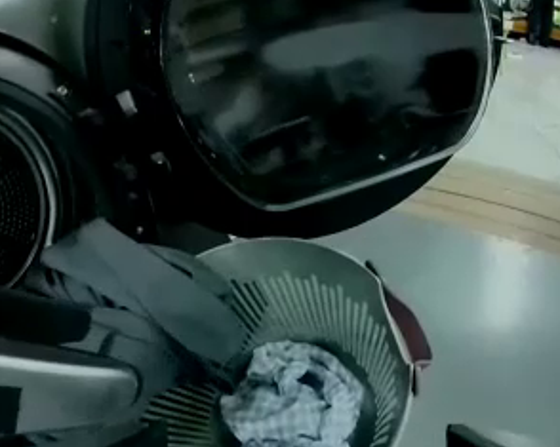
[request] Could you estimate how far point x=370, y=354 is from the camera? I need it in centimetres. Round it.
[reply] 36 centimetres
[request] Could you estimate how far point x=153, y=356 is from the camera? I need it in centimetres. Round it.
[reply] 31 centimetres
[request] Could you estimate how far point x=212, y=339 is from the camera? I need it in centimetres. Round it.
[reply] 34 centimetres
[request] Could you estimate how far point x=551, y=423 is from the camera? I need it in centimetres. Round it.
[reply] 28 centimetres
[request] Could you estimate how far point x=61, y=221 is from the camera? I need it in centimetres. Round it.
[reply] 62 centimetres
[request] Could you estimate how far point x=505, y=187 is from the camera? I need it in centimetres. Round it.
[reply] 90 centimetres
